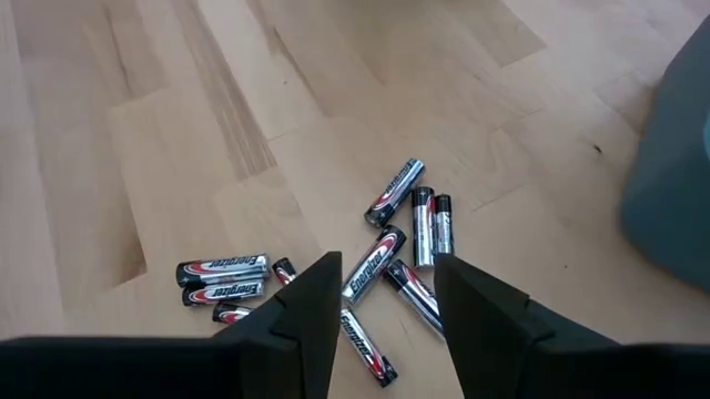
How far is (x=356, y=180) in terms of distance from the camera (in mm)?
236

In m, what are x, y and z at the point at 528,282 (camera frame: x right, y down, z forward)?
(0.099, 0.047, 0.208)

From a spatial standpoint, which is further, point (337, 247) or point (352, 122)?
point (352, 122)

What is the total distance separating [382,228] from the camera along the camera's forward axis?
0.222 m

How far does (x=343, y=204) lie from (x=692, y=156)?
174 millimetres

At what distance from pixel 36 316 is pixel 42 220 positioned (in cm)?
6.0

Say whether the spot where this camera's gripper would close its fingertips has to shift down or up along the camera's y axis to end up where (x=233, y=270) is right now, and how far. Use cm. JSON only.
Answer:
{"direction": "down", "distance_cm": 2.0}

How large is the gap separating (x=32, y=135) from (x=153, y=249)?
13.3 centimetres

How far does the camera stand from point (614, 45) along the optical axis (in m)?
0.292

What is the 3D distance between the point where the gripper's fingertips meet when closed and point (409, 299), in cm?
9.7

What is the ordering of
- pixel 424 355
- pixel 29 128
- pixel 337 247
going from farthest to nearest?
1. pixel 29 128
2. pixel 337 247
3. pixel 424 355

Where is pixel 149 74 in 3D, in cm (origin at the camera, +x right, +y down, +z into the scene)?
(-15.8, -9.6, 27.4)

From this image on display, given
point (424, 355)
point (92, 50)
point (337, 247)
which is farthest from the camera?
point (92, 50)

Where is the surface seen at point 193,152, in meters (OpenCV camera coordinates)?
(-0.111, -0.033, 0.245)

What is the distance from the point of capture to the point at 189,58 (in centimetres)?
28.2

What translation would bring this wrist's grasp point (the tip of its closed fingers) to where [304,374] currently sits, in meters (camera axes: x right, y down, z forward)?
(-0.019, 0.010, -0.050)

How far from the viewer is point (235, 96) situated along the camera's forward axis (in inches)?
10.44

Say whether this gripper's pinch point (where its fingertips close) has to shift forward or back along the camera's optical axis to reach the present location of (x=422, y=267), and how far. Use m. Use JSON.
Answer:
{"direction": "forward", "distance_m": 0.098}

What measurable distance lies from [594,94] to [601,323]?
169 mm

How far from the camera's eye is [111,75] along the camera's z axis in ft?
0.899

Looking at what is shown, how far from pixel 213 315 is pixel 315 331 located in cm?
15.1

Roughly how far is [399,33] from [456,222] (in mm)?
168

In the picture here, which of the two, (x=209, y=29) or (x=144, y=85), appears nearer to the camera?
(x=144, y=85)

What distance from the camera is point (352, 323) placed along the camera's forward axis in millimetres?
190

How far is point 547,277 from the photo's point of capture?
210mm

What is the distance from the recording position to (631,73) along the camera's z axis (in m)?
0.279
